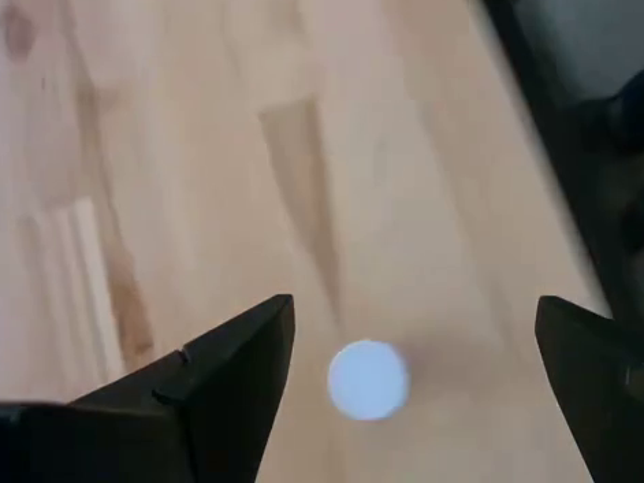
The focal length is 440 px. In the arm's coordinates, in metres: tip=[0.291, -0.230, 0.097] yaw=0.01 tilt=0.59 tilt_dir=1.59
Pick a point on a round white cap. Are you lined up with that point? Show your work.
Round white cap: pixel (365, 381)
Going straight down, the gripper lands at: (406, 333)
Error right in the picture ≈ -0.017 m
Error up in the picture ≈ -0.018 m
Picture right, in the arm's axes = (cos(yaw), sin(yaw)) = (cos(0.01), sin(0.01)) = (1.000, 0.010)
Picture up, in the arm's axes = (-sin(yaw), cos(yaw)) = (-0.010, 1.000)
Move = error right × picture right + error up × picture up = -0.017 × (1.000, 0.010) + (-0.018) × (-0.010, 1.000) = (-0.017, -0.018) m
Target = tip + move = (0.291, -0.230) + (-0.017, -0.018) = (0.274, -0.248) m
Distance to move = √((-0.017)² + (-0.018)²) = 0.025 m
Lined up (within 0.02 m)? 0.025 ≥ 0.02, so no
